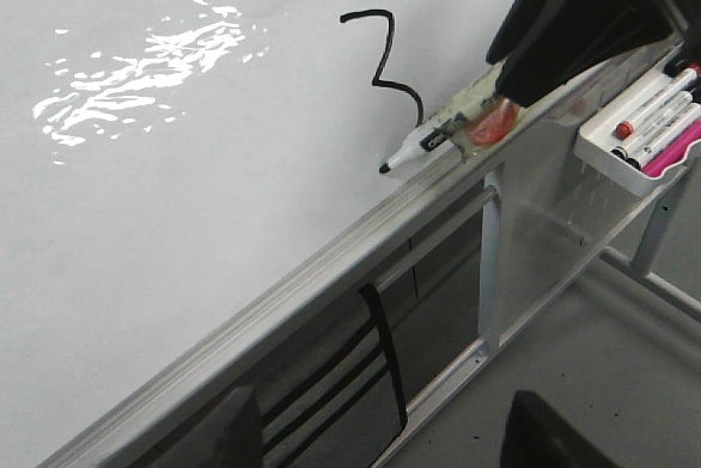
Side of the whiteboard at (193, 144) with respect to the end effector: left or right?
left

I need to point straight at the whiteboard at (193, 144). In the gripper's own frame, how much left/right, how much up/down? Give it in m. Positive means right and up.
[-0.085, 0.027]

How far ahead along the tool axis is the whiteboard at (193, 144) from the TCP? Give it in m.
0.180

